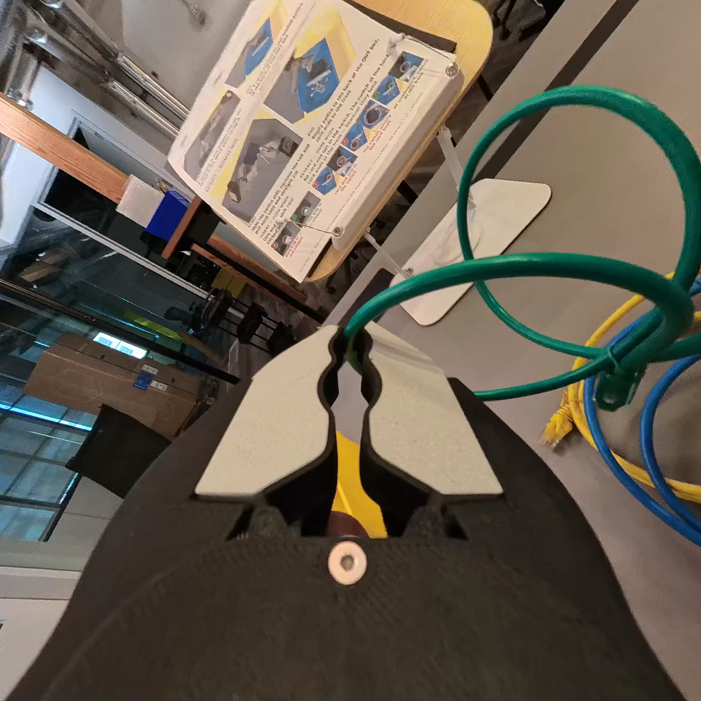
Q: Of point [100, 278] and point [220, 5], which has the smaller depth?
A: Comparing point [100, 278] and point [220, 5], the smaller distance from the camera belongs to point [220, 5].
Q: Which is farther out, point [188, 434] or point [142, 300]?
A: Given point [188, 434] and point [142, 300], the farther one from the lens is point [142, 300].
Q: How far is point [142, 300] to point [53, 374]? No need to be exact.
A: Taking depth into account, point [142, 300] and point [53, 374] are 1.7m apart.
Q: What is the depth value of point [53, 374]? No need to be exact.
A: In this image, the depth of point [53, 374] is roughly 3.0m.
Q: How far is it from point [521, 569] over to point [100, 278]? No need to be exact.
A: Point [521, 569] and point [100, 278] sit about 5.5m from each other.
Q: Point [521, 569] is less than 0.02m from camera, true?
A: nope
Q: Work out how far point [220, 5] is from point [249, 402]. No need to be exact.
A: A straight line from point [220, 5] to point [249, 402] would be 5.0m long.
